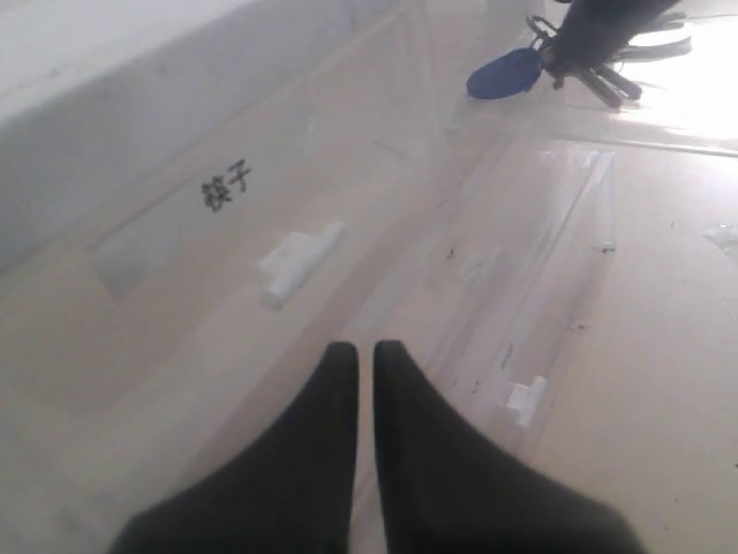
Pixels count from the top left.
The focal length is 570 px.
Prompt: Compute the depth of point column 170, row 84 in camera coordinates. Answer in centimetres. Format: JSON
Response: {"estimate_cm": 10.2}

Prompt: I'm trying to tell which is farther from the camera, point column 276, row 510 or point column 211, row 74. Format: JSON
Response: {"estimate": "point column 211, row 74"}

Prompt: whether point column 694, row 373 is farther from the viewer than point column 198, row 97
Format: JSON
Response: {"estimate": true}

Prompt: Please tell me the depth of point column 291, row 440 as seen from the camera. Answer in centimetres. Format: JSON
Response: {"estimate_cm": 7.7}

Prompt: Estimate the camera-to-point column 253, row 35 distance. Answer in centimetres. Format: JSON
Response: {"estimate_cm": 11.5}

